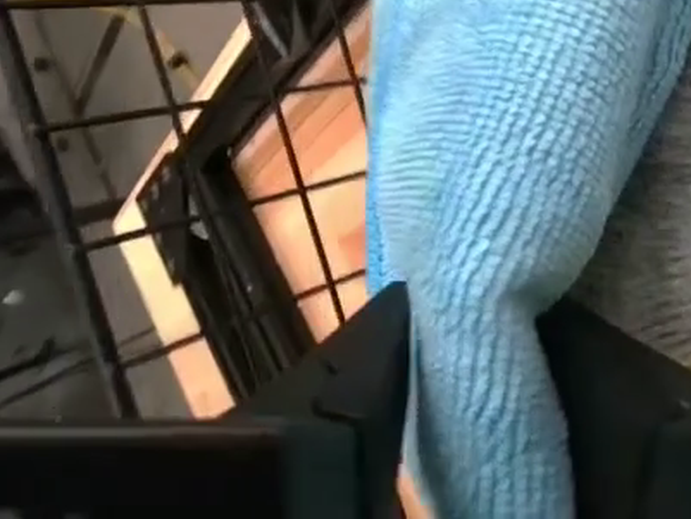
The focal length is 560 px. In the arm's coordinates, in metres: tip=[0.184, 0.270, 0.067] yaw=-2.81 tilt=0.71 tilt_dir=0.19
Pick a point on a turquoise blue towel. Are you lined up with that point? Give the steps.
Turquoise blue towel: at (471, 364)
Where the gripper would land if it went straight down: (619, 231)
Error right in the picture: about 0.018 m, after correcting for the viewing angle (in raw pixels, the point is left of the landing spot)
Error up in the picture: about 0.006 m, after correcting for the viewing angle (in raw pixels, the point is below the landing spot)
Picture right, in the arm's axes = (cos(yaw), sin(yaw)) = (cos(-2.81), sin(-2.81)) = (-0.946, -0.326)
Picture up, in the arm's axes = (-sin(yaw), cos(yaw)) = (0.326, -0.946)
Move = error right * picture right + error up * picture up = 0.018 * (-0.946, -0.326) + 0.006 * (0.326, -0.946) = (-0.015, -0.012) m
New position = tip + move = (0.184, 0.270) + (-0.015, -0.012) = (0.169, 0.258) m
Distance to move = sqrt((-0.015)^2 + (-0.012)^2) = 0.019 m
Lined up (within 0.02 m)? 0.019 < 0.02, so yes
